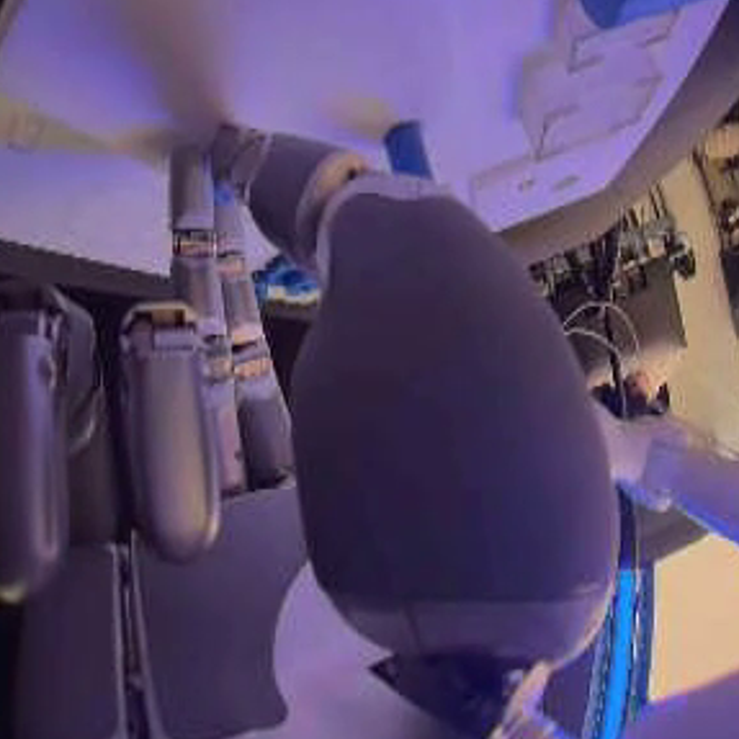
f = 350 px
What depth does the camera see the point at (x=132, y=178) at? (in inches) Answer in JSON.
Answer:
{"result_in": 4.6}
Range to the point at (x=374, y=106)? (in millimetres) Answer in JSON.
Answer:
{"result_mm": 126}
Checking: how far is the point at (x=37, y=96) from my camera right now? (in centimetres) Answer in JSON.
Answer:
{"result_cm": 6.0}
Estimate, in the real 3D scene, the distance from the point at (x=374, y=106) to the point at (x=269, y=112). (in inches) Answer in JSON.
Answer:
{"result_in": 1.8}
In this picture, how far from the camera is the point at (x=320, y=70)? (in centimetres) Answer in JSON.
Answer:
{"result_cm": 10.0}
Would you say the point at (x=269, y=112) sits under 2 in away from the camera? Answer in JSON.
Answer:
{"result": false}
